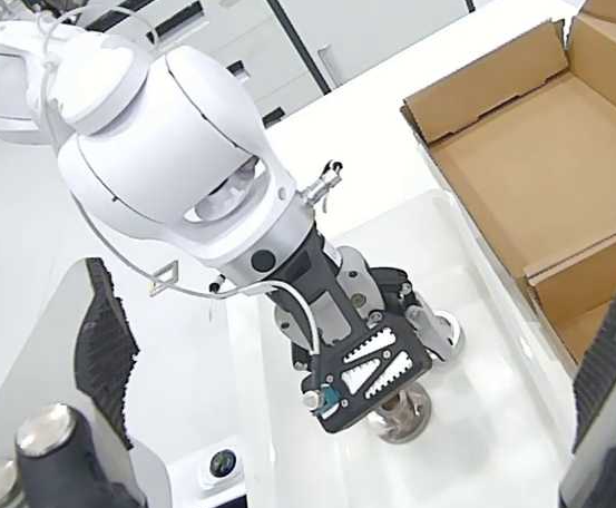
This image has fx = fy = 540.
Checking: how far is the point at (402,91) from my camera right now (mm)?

762 mm

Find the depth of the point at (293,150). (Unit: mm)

812 mm

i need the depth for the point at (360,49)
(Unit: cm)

111.7 cm

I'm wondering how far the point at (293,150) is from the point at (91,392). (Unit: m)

0.737 m

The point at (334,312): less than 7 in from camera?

no

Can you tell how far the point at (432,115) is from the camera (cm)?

63.3 cm

